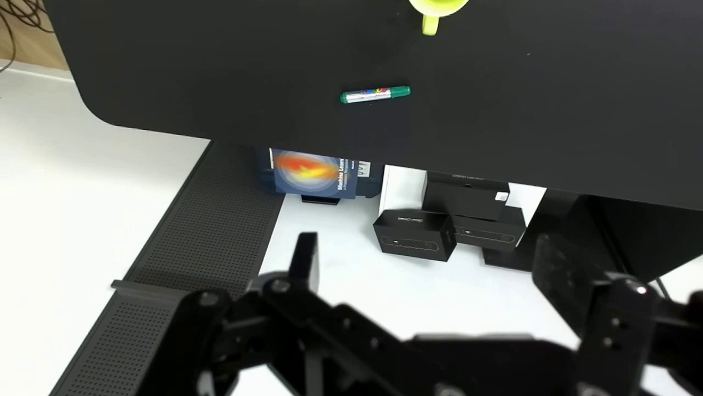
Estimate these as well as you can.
sensor-to-spot at (208,280) distance (m) = 1.03
distance between the spot at (646,232) and the spot at (397,171) (m) = 0.74
camera-to-spot at (366,263) distance (m) = 1.14
the spot at (206,47) vs the spot at (607,296) farther = spot at (206,47)
the spot at (397,171) camera distance (m) = 1.07
estimated depth of the spot at (215,296) (m) = 0.11
